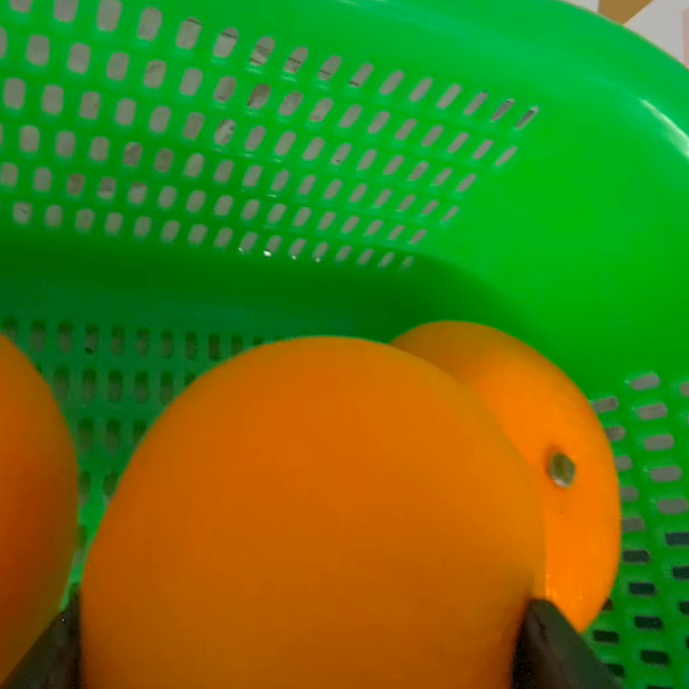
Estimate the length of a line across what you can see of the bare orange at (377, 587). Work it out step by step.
Physical size ≈ 5.5 cm
Edge pixels: (82, 587), (537, 587)
Size in pixels = 537 - 82 = 455 px
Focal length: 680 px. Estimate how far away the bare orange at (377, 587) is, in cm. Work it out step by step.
Depth = focal length * physical size / size in pixels = 680 * 5.5 / 455 = 8.2 cm
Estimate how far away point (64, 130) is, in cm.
14.2
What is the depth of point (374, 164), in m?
0.158
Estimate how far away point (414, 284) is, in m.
0.198
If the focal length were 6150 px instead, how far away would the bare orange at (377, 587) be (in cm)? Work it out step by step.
Depth = focal length * physical size / size in pixels = 6150 * 5.5 / 455 = 74.3 cm
